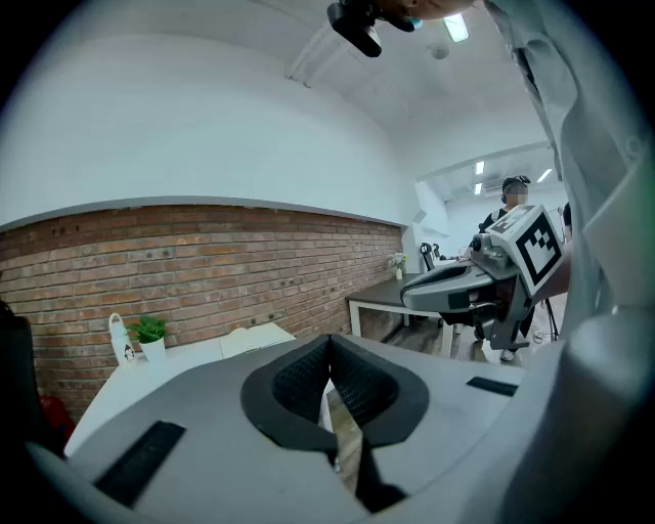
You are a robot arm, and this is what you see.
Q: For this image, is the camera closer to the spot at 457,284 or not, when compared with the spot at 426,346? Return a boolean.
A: True
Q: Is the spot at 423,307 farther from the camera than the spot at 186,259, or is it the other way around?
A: The spot at 186,259 is further.
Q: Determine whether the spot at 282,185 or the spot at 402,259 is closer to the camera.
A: It's the spot at 282,185.
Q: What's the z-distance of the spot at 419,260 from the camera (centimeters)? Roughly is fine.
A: 214 centimeters.
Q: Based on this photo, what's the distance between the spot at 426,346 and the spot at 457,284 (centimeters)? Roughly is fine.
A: Roughly 188 centimeters in a straight line.
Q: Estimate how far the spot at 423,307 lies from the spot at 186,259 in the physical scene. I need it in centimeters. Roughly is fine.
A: Around 95 centimeters.
